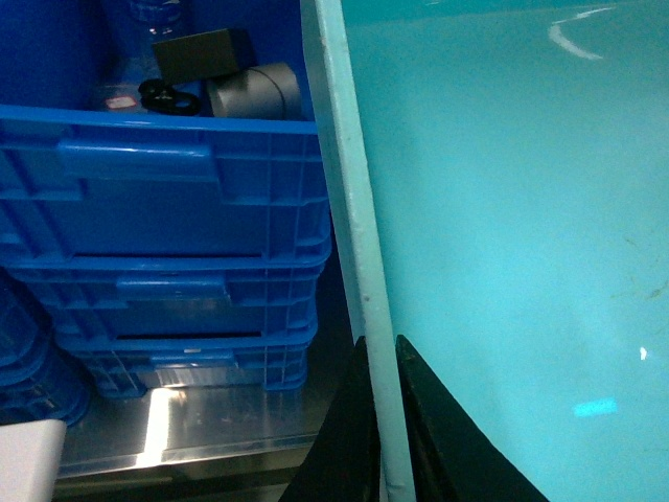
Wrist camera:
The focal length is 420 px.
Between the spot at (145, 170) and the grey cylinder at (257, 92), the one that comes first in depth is the spot at (145, 170).
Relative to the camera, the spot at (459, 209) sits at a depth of 7 inches.
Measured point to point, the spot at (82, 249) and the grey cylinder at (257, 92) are 10 inches apart.
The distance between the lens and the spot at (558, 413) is 6 inches.
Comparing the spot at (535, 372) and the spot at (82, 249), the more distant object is the spot at (82, 249).
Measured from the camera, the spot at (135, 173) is 12 inches away.
